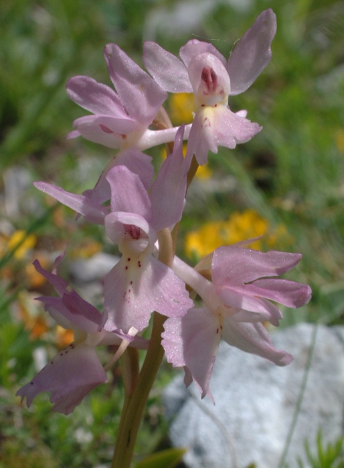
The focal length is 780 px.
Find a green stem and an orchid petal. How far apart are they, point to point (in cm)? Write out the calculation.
Green stem: at (143, 377), depth: about 11.1 cm
Orchid petal: at (169, 188), depth: about 10.1 cm
Offset in the image plane: about 2.7 cm
Depth offset = 11.1 - 10.1 = 1.0 cm
Distance = sqrt(offset in the image plane^2 + depth offset^2) = sqrt(2.7^2 + 1.0^2) = 2.9 cm
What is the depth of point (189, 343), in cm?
10.4
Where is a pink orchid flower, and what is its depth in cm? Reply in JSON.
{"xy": [137, 241], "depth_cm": 10.5}
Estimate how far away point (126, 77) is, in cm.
10.6
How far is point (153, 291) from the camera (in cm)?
10.1
